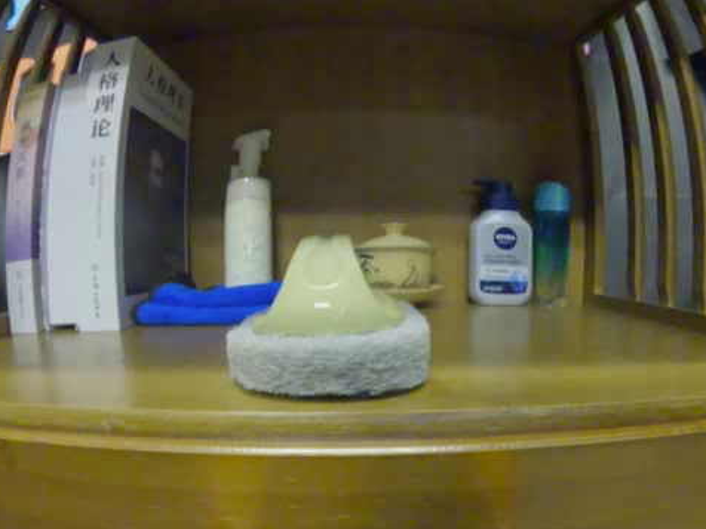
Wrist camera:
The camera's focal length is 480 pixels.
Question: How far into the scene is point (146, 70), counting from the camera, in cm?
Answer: I'd say 34.4 cm.

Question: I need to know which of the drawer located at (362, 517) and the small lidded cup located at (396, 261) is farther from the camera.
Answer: The more distant is the small lidded cup.

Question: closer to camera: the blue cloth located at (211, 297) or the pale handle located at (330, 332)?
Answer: The pale handle, it seems.

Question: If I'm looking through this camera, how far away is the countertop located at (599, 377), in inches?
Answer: Roughly 6.2 in from the viewpoint.

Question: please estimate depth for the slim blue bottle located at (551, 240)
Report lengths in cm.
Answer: Approximately 44.6 cm.

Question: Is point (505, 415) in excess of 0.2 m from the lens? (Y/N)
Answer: N.

